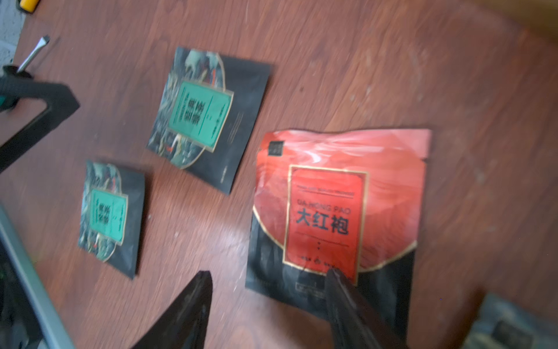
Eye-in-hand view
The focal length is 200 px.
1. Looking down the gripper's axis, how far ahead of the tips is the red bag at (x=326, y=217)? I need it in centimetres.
1.7 centimetres
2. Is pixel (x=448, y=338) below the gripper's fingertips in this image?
yes
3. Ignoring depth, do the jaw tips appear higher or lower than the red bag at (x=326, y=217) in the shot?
lower
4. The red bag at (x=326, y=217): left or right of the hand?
right
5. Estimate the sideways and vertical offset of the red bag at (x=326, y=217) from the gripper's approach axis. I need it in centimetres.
right: 2.8 centimetres / up: 2.4 centimetres
